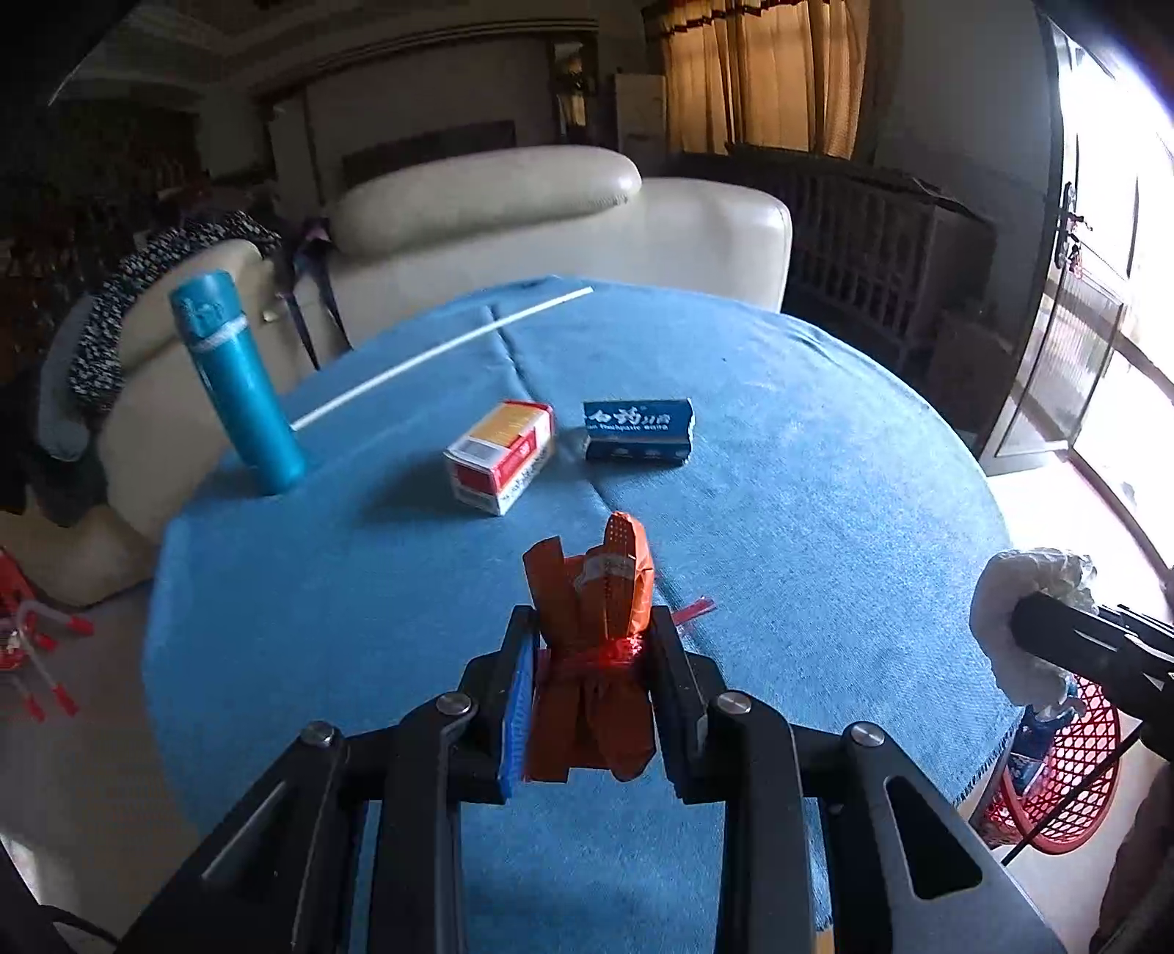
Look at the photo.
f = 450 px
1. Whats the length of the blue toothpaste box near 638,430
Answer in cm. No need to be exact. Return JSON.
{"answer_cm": 8}
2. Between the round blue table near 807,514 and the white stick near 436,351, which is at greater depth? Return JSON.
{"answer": "white stick"}
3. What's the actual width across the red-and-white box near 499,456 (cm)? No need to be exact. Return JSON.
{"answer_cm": 6}
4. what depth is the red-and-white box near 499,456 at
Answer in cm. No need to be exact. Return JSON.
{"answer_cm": 31}
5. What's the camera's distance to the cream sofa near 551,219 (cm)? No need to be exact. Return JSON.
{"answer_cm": 65}
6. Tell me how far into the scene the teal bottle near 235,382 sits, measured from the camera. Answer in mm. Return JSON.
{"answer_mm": 295}
